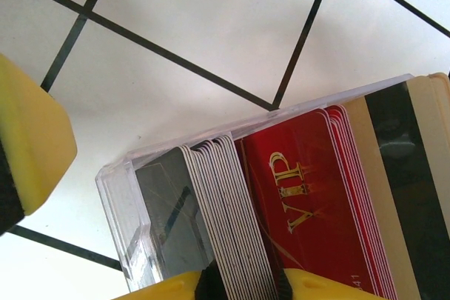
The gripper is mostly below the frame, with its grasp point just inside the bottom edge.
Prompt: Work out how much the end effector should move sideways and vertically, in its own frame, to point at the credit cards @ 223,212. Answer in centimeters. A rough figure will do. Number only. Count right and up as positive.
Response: [-1, 2]

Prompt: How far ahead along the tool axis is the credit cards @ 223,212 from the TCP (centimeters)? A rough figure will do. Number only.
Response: 1

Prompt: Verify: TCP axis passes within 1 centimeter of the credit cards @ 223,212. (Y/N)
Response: N.

